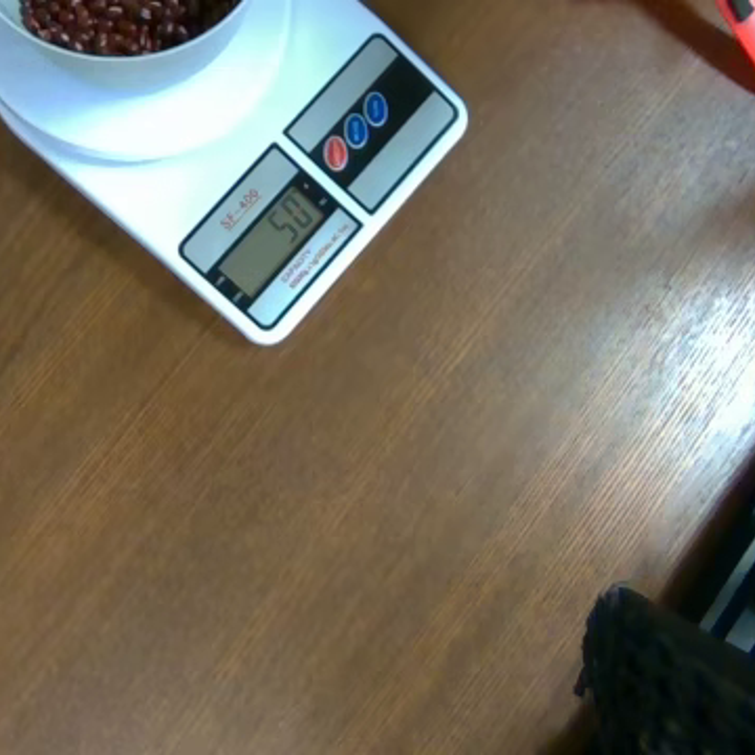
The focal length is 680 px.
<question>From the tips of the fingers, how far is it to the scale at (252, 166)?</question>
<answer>24.9 centimeters</answer>
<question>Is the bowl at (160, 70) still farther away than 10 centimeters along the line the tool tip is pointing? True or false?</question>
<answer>True</answer>
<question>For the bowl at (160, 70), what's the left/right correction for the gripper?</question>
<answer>Left by 4.6 centimeters</answer>
